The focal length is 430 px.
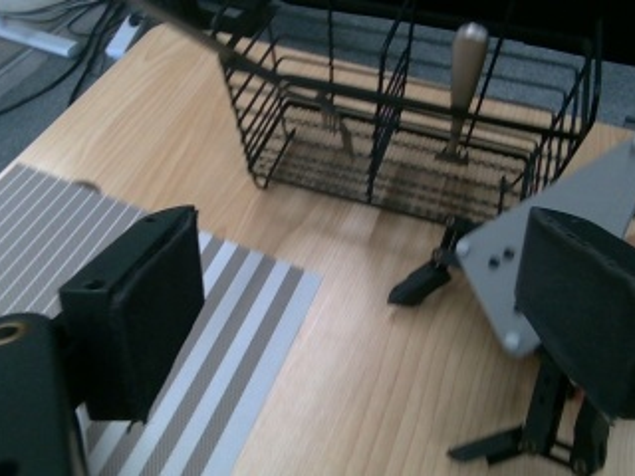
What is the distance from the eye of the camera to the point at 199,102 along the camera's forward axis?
1.372 ft

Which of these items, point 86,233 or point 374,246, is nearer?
point 374,246

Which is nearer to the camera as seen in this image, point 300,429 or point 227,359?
point 300,429

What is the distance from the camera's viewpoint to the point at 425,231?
0.33 metres

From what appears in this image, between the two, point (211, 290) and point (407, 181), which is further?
point (407, 181)

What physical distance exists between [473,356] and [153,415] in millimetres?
206

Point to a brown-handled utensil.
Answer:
(463, 90)

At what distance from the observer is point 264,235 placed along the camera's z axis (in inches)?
13.18

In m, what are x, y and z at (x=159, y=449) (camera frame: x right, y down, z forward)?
(-0.094, 0.127, 0.260)

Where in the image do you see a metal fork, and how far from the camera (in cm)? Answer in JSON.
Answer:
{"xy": [340, 123], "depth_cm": 32.4}

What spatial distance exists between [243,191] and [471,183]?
0.19 meters

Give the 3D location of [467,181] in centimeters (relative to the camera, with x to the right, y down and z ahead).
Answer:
(12.1, -4.6, 34.4)

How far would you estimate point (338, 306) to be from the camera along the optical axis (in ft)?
0.99

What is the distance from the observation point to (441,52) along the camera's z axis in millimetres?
1372

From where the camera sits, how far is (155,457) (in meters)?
0.26

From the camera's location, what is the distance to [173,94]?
0.43 meters

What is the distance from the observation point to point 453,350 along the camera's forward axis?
11.01 inches

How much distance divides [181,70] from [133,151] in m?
0.11

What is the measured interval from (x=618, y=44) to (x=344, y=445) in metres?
1.21

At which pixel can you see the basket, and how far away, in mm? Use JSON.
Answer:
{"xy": [310, 179], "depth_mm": 355}
